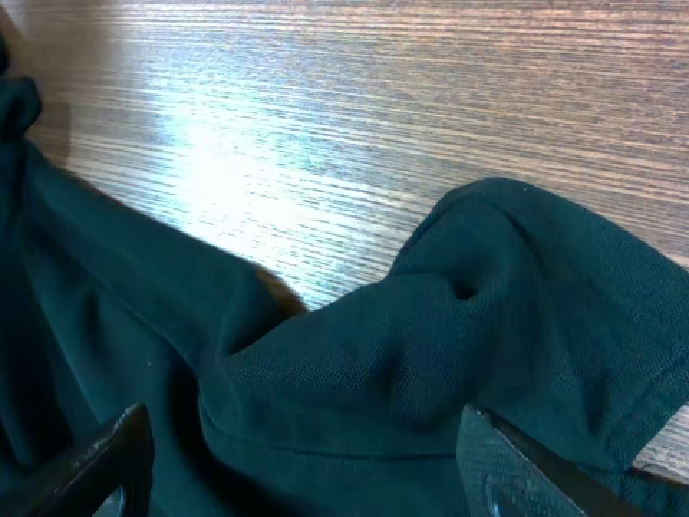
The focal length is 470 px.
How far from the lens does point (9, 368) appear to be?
0.664ft

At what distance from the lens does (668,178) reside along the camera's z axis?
133 millimetres

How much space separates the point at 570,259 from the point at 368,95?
0.09 m

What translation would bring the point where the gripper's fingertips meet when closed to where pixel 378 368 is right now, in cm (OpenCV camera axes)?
(1.6, -0.2, 4.6)

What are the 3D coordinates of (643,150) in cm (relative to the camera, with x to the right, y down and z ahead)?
(8.5, -3.1, 13.6)

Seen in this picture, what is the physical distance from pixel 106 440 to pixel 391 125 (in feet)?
0.43

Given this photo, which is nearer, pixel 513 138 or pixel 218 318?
pixel 513 138

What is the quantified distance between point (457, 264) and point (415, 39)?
0.269 ft

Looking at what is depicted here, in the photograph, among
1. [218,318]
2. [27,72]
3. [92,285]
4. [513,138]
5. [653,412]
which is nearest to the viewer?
[653,412]

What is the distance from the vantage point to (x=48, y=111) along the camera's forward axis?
0.753 feet

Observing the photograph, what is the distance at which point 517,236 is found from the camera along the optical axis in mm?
138

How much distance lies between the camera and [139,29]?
0.697 ft

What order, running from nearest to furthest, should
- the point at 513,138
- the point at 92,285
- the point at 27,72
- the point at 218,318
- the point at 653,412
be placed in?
the point at 653,412, the point at 513,138, the point at 218,318, the point at 92,285, the point at 27,72

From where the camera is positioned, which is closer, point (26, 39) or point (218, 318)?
point (218, 318)

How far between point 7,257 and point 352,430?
0.19 meters

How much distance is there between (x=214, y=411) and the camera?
0.16 meters

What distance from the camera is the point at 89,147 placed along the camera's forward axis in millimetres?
216

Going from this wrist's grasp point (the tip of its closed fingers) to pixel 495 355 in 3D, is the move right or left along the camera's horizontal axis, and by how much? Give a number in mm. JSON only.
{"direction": "right", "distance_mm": 49}

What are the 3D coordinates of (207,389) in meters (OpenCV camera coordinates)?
(-0.049, 0.047, 0.164)

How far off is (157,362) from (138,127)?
0.350ft

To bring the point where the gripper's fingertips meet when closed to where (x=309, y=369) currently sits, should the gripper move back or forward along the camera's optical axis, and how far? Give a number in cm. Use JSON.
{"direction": "forward", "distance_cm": 4.9}

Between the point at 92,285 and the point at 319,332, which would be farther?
the point at 92,285

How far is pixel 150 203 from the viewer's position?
19.8 centimetres

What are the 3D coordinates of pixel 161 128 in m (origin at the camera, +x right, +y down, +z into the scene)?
(-0.081, -0.057, 0.201)

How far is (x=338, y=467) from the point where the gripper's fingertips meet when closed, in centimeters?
6.6

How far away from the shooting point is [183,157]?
19.4cm

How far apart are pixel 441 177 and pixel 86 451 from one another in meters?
0.13
